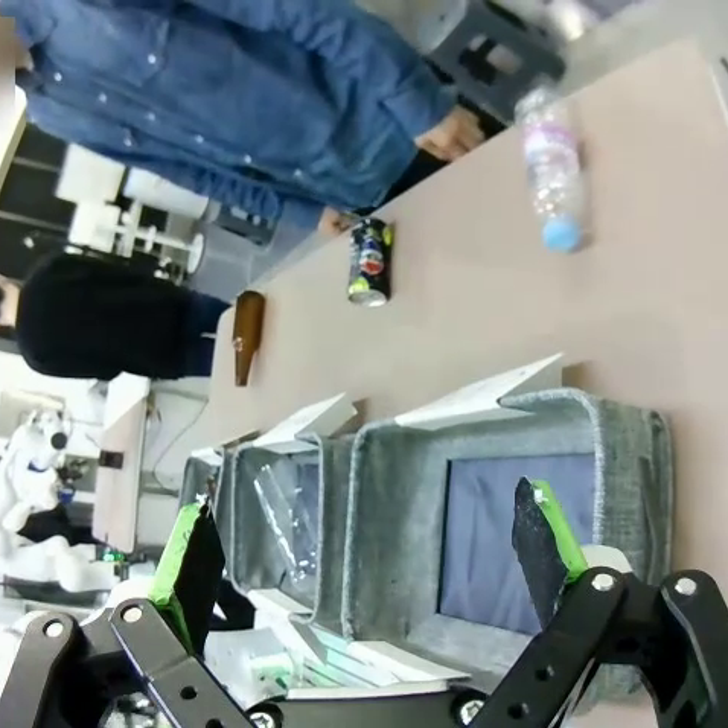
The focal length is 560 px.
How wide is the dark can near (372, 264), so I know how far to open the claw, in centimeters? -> Roughly 5.5 cm.
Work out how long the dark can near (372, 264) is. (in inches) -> Roughly 4.7 in.
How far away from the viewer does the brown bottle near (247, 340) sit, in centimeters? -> Roughly 108.4 cm.
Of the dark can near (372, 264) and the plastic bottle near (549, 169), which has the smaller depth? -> The plastic bottle.
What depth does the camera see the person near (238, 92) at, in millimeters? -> Roughly 645 mm.
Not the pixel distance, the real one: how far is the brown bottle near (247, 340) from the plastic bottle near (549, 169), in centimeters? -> Roughly 73.7 cm.
